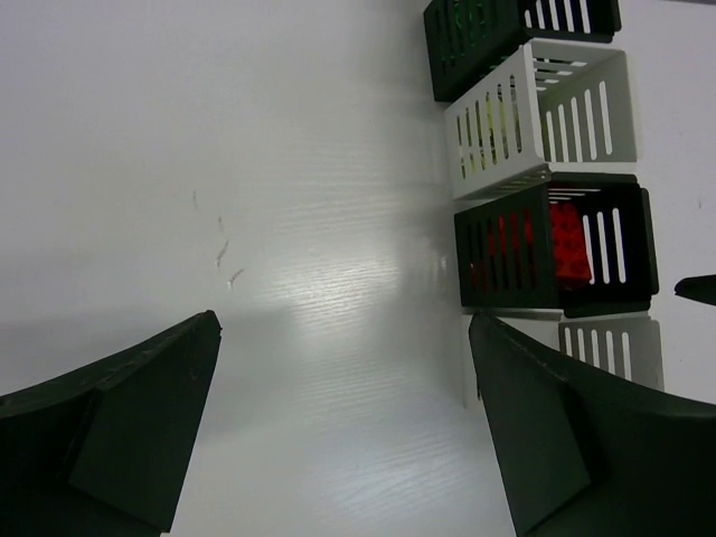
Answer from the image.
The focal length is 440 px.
Input: Would nudging the camera rightward bring the black slatted bin at <510, 245> closer to the middle of the view?
Output: yes
Input: Counting pixel columns from the left edge, does the black slatted bin at <510, 245> come after the middle column?
Output: yes
